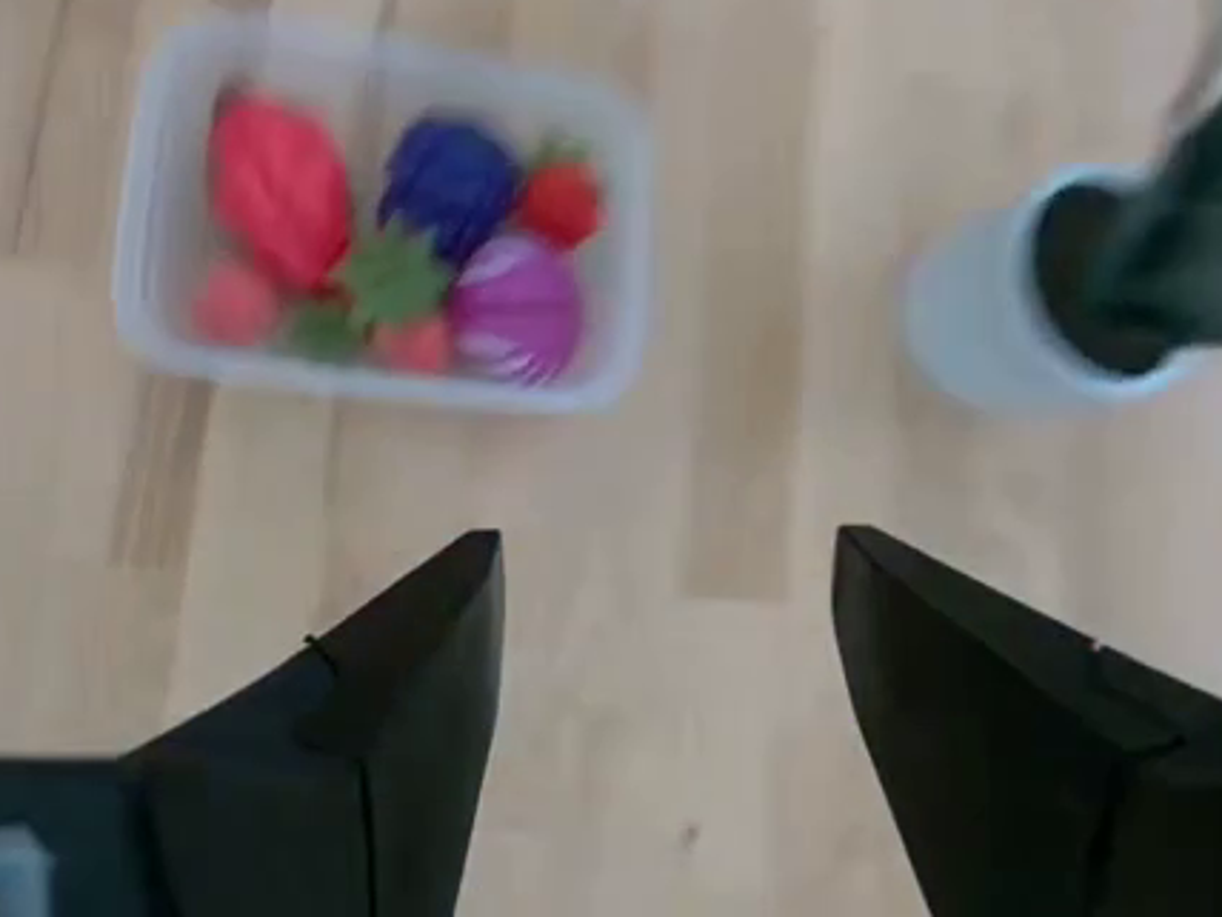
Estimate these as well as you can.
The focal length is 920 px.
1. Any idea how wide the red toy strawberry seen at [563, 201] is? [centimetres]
I'd estimate 3.0 cm.
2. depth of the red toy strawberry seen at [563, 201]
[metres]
The red toy strawberry seen at [563, 201] sits about 0.324 m away.
